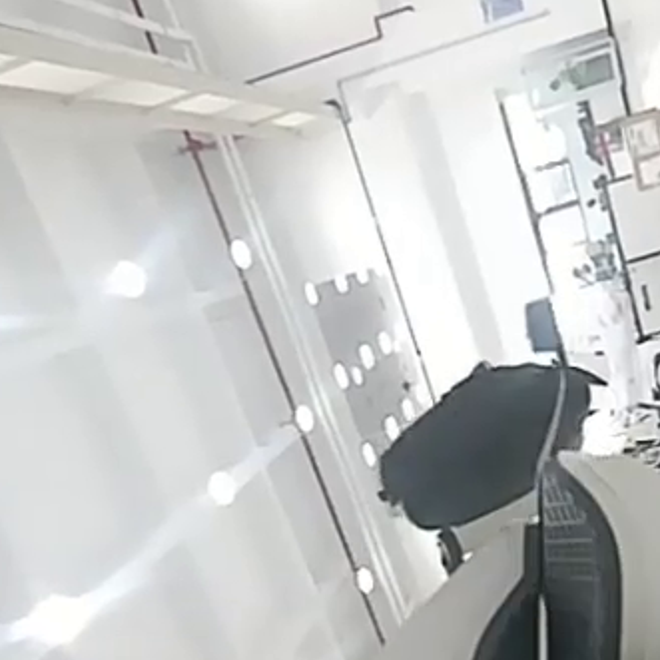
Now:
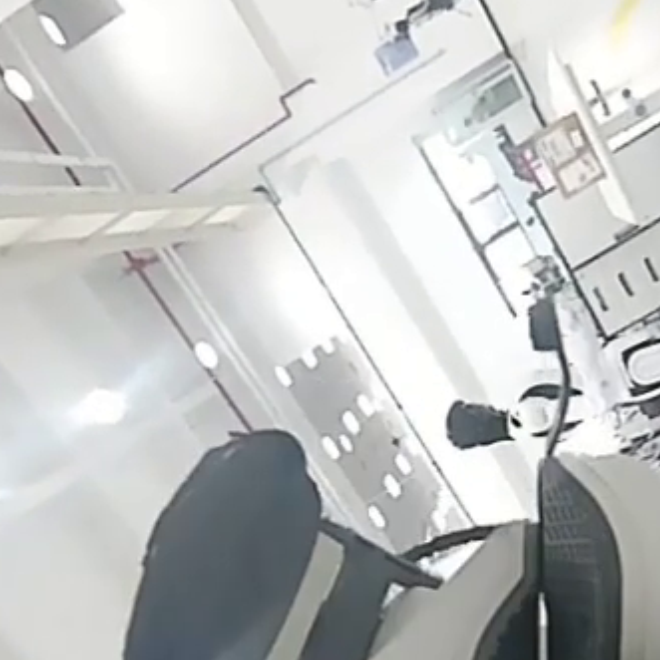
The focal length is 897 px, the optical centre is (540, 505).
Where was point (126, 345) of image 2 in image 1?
[163, 224]
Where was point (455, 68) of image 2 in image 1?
[555, 32]
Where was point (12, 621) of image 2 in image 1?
out of view
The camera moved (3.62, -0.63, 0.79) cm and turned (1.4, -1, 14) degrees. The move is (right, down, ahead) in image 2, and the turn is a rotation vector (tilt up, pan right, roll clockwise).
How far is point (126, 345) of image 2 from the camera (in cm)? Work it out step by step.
In image 1: (163, 224)
Lens distortion: small
Without the rotation = (163, 224) rotated by (-1.4, 1, -14) degrees = (130, 346)
Shift in x = 130 − 126 = 4 px, too small to triangulate
Estimated depth ≈ 687.1 cm
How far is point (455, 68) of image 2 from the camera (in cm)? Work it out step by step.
In image 1: (555, 32)
Lens distortion: small
Without the rotation = (555, 32) rotated by (-1.4, 1, -14) degrees = (459, 68)
Shift in x = 459 − 455 = 4 px, too small to triangulate
Estimated depth ≈ 635.5 cm
